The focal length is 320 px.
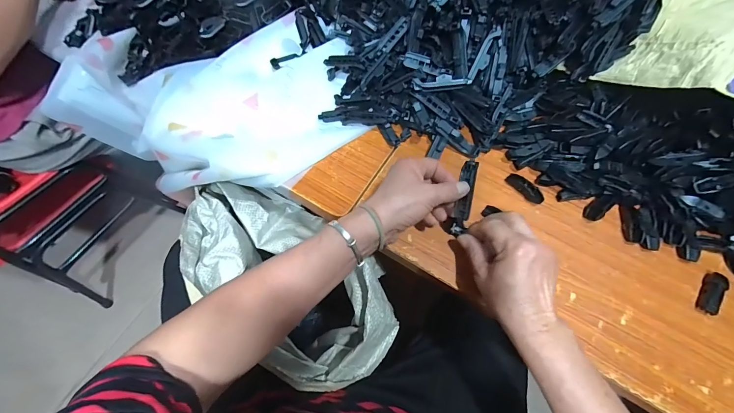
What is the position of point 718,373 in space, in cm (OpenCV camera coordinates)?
(37.1, 17.6, 34.2)

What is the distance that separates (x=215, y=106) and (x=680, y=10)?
626mm

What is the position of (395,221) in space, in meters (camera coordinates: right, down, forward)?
(0.029, 0.015, 0.330)

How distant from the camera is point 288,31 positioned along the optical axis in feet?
1.723

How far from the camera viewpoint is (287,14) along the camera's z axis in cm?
52.8

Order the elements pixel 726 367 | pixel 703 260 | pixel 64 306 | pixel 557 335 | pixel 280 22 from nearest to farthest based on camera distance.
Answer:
pixel 557 335
pixel 726 367
pixel 703 260
pixel 280 22
pixel 64 306

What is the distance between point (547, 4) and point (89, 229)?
104.2cm

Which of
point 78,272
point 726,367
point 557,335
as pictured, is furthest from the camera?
point 78,272

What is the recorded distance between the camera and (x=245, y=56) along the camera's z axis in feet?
1.617

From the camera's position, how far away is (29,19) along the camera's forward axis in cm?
52.7

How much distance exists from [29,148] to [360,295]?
0.669 m

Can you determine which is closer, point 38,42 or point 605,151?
point 605,151

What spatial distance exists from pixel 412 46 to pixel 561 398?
0.433 m

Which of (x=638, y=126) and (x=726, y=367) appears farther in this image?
(x=638, y=126)

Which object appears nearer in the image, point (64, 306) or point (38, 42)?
point (38, 42)

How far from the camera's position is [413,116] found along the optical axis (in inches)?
17.51

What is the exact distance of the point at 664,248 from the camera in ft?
1.303

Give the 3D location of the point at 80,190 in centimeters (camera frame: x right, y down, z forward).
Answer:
(-67.6, -3.9, 76.7)

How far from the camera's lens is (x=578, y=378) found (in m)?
0.278

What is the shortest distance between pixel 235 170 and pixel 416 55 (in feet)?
0.959

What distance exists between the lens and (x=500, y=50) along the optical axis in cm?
44.0

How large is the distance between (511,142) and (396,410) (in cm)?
38.0

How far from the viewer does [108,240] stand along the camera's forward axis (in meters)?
1.011
